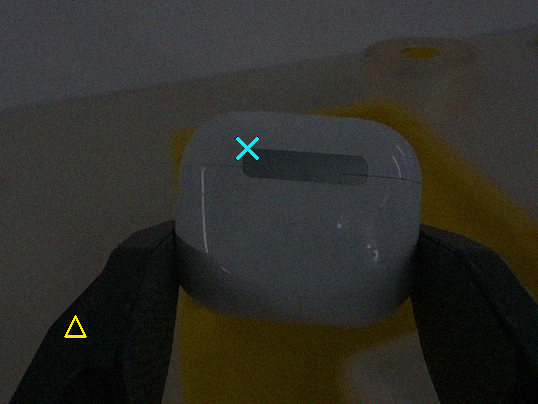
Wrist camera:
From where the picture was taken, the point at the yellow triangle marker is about 6.3 centimeters away.
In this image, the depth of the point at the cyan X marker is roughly 9.1 centimeters.
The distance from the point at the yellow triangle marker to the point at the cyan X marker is 4.7 centimeters.
